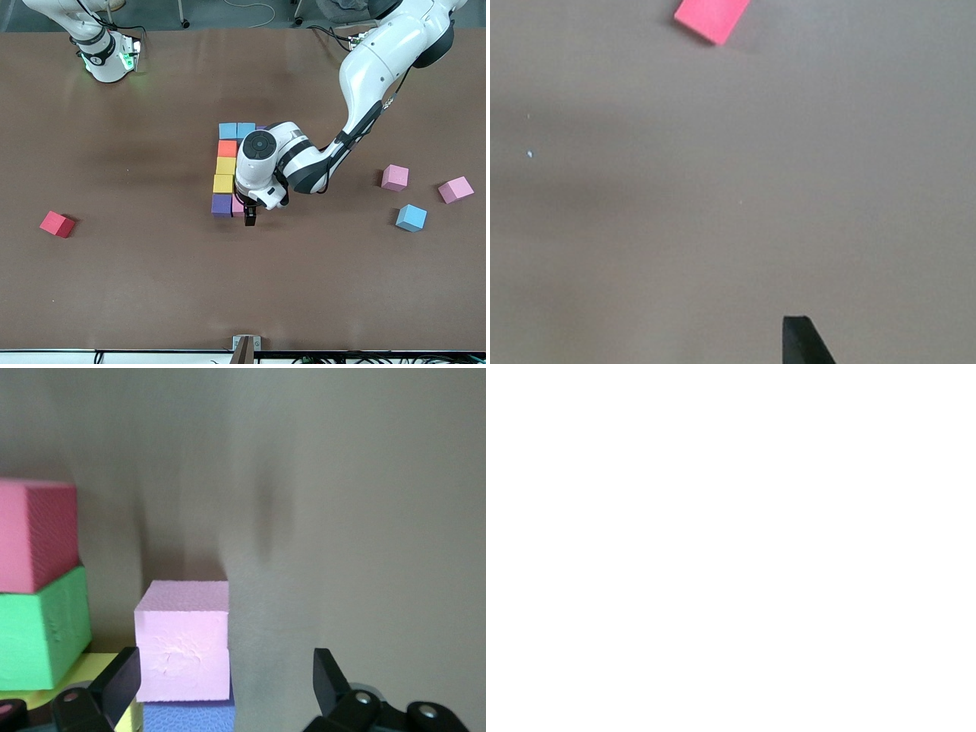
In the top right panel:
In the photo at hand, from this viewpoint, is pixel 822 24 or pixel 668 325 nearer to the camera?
pixel 822 24

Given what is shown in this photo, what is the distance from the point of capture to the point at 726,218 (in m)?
0.67

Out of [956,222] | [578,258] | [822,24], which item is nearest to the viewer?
[822,24]

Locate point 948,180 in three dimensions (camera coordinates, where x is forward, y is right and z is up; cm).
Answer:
(69.2, 26.7, 0.3)

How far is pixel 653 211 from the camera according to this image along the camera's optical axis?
0.66 m

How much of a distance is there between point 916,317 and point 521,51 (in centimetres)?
61.2

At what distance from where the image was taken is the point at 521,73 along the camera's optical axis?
23.13 inches

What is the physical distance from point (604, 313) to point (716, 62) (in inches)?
14.05

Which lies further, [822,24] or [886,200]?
[886,200]

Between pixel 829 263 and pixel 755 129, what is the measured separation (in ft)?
0.67

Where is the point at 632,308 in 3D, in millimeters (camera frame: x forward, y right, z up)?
(688, -134, -166)

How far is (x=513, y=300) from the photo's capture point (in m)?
0.67

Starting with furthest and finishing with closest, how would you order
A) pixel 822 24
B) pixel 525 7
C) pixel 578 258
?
pixel 578 258, pixel 822 24, pixel 525 7

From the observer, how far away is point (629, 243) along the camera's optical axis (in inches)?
26.11

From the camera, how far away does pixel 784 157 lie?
657 mm

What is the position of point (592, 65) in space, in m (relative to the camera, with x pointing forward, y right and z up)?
(0.596, -0.166, 0.139)

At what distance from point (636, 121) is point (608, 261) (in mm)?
186

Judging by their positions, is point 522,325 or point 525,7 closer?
point 525,7

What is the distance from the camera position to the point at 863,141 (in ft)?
2.18

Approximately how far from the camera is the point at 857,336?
73.9 centimetres

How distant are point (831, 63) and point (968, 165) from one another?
220 mm

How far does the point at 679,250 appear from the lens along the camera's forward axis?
0.67m

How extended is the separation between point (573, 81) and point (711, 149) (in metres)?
0.19
